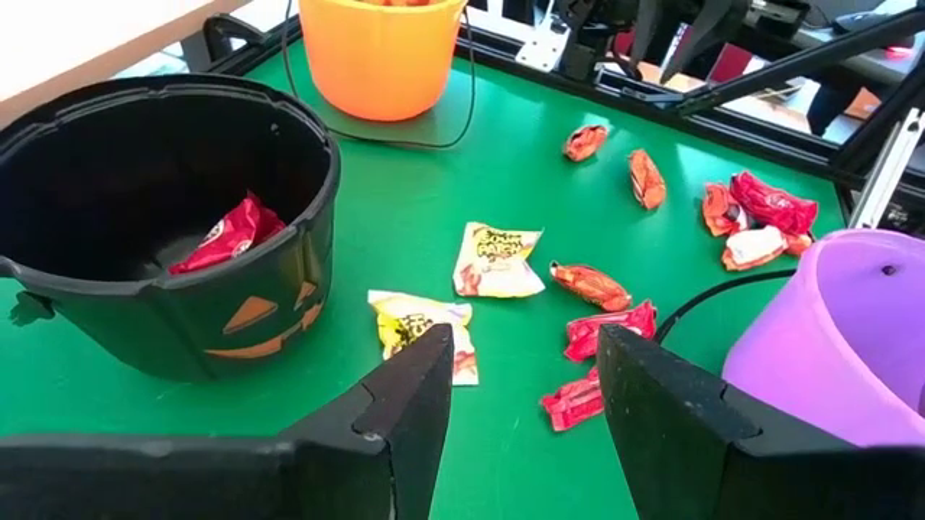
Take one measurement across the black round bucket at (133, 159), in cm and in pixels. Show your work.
True span ≈ 18.9 cm
Edge pixels: (169, 77), (169, 377)
Apparent span = 377 − 77 = 300 px
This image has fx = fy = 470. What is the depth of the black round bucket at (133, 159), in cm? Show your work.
Distance from the camera = focal length × true span / apparent span = 470 × 18.9 / 300 = 29.6 cm
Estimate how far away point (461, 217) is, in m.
0.444
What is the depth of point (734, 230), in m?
0.482
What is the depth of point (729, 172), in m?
0.565
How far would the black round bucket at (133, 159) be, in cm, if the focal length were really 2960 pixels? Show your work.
Distance from the camera = focal length × true span / apparent span = 2960 × 18.9 / 300 = 186.5 cm
